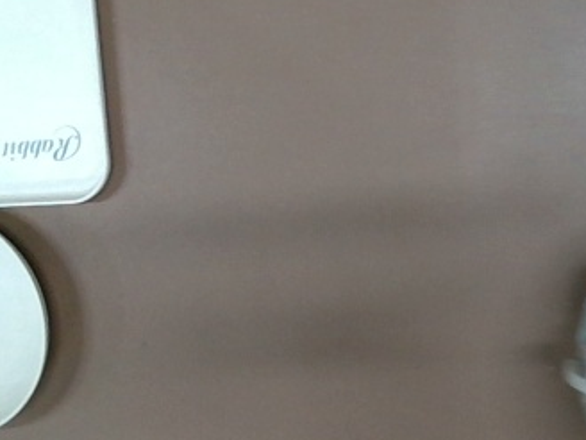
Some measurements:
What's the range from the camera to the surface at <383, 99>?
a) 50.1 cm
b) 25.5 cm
a)
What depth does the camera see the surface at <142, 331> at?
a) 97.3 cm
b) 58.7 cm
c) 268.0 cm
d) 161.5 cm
b)
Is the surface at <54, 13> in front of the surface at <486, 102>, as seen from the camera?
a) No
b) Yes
a)
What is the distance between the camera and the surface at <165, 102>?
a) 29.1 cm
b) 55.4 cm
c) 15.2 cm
b)
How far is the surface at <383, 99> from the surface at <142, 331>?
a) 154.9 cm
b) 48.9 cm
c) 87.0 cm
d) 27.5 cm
d)
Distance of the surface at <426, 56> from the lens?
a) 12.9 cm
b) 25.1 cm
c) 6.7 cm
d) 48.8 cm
d)
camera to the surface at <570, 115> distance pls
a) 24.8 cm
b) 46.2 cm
b)
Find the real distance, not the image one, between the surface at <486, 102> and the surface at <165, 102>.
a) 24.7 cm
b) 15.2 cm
a)
